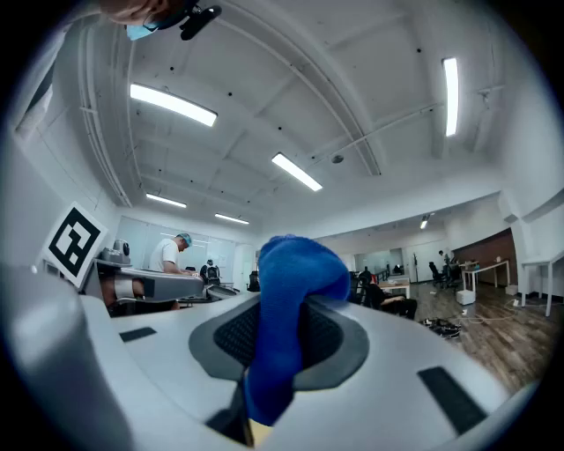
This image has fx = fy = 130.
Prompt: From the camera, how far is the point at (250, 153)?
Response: 9.4 feet

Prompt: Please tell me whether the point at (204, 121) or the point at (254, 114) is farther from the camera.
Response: the point at (254, 114)

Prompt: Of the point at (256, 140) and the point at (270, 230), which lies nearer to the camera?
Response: the point at (256, 140)

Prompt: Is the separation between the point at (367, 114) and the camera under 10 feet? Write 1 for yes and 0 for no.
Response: 1

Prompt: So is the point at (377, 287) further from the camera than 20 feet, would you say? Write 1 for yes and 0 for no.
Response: 0

